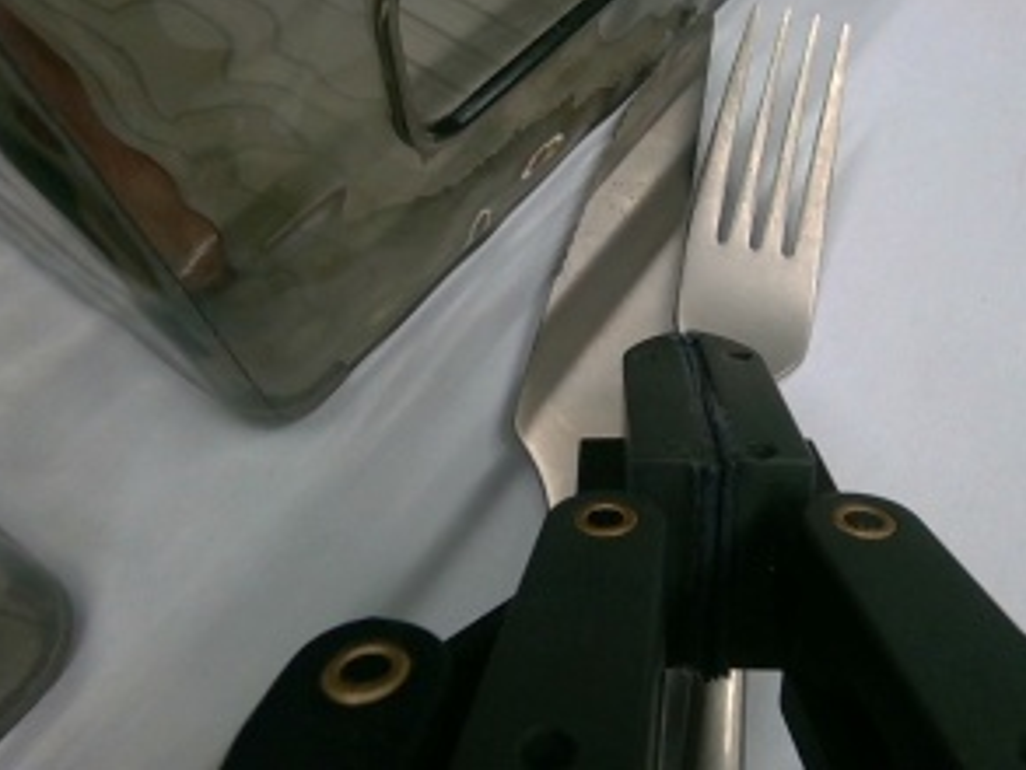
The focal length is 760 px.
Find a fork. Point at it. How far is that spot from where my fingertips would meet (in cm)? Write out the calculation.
Where the fingertips would meet: at (684, 400), depth: about 11.4 cm
Fork: at (751, 267), depth: about 13.5 cm
Forward = object depth - fingertip depth = 13.5 - 11.4 = 2.1 cm
Right of the fingertips: about 1.4 cm
Down from the fingertips: about -2.2 cm
Distance = sqrt(forward^2 + right^2 + down^2) = sqrt(2.1^2 + 1.4^2 + (-2.2)^2) = 3.3 cm
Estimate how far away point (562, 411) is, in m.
0.117
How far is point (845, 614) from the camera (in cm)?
6.0
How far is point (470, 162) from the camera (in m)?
0.112
